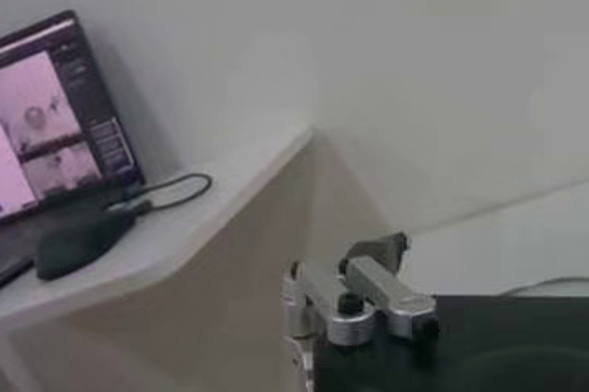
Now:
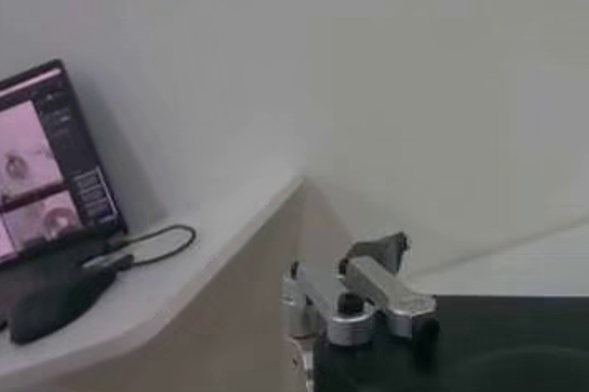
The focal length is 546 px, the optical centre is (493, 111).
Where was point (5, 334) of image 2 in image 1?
[32, 272]
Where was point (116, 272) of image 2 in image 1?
[135, 216]
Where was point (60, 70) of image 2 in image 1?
[73, 20]
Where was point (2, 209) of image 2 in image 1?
[22, 158]
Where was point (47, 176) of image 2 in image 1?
[65, 126]
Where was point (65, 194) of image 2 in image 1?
[83, 144]
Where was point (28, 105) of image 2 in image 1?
[44, 55]
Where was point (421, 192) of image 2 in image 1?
[432, 145]
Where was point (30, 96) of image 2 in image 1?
[45, 47]
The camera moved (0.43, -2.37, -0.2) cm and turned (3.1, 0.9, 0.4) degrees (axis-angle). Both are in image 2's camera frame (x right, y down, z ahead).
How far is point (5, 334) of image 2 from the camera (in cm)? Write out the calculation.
Same point in image 1: (32, 272)
Lens distortion: too large to triangulate
Depth by eye ~ 53.2 cm
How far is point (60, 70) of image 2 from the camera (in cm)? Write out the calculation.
Same point in image 1: (73, 20)
Lens distortion: too large to triangulate
Depth by eye ~ 72.8 cm
